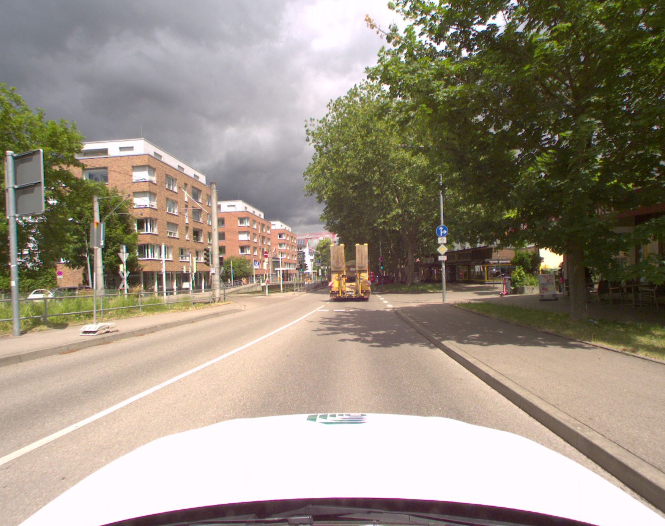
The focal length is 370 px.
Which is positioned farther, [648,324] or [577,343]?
[648,324]

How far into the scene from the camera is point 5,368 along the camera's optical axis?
6.30 m

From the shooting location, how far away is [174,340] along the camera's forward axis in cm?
923

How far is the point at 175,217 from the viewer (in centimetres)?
4457

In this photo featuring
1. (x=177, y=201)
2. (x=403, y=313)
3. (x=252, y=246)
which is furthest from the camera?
(x=252, y=246)

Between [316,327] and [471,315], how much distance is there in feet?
16.9

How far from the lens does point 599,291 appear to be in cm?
1386

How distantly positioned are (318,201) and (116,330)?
33.2 meters

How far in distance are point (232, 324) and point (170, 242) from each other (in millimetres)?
34889

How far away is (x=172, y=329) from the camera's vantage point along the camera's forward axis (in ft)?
36.5

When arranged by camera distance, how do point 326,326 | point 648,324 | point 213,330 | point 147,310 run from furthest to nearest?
point 147,310, point 326,326, point 213,330, point 648,324

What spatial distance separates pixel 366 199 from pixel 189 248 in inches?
1070

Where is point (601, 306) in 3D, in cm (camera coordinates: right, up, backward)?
(965, -154, -1318)

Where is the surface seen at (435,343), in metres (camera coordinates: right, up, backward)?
(2.28, -1.77, -8.16)

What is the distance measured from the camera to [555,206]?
8205 mm

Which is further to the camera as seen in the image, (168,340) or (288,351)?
(168,340)

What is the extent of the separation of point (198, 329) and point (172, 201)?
124ft

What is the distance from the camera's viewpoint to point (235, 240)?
72.2 m

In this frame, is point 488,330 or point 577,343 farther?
point 488,330

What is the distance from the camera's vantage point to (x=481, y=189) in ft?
26.9

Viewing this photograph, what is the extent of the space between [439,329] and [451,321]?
166cm

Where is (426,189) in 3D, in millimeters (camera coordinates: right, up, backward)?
(2283, 1777, -9072)

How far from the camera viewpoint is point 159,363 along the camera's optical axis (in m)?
6.72
